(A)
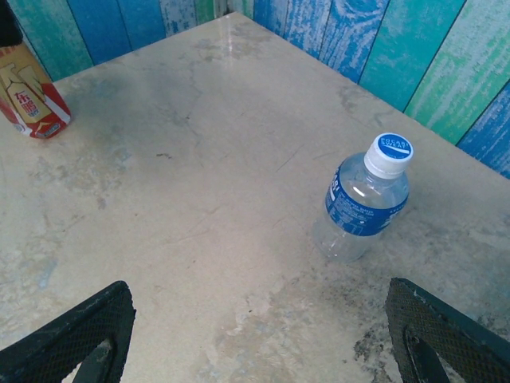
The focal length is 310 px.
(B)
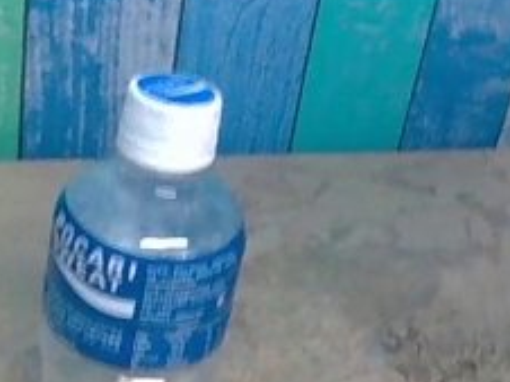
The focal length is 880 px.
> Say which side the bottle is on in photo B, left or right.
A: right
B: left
B
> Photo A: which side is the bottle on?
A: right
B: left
A
